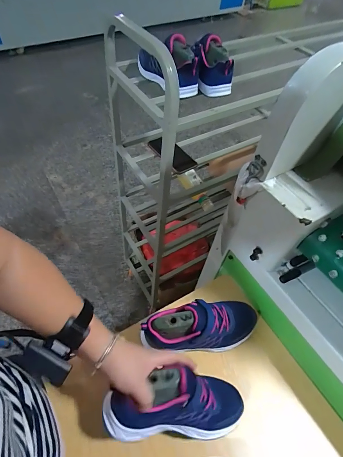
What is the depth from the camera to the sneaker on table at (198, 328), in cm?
55.3
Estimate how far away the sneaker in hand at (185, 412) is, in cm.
46.4
